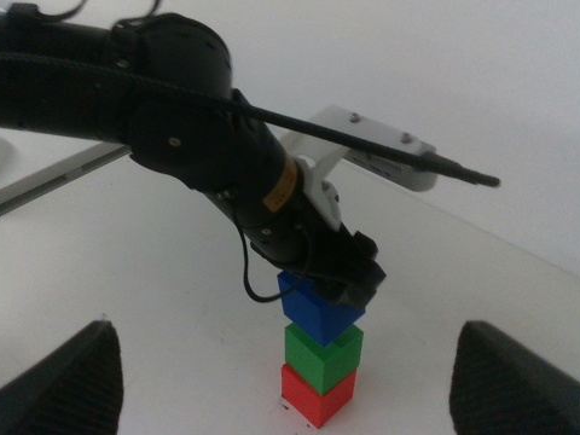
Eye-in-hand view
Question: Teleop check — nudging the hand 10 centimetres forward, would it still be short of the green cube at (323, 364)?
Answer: yep

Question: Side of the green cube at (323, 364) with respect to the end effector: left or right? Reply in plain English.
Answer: Confirmed: right.

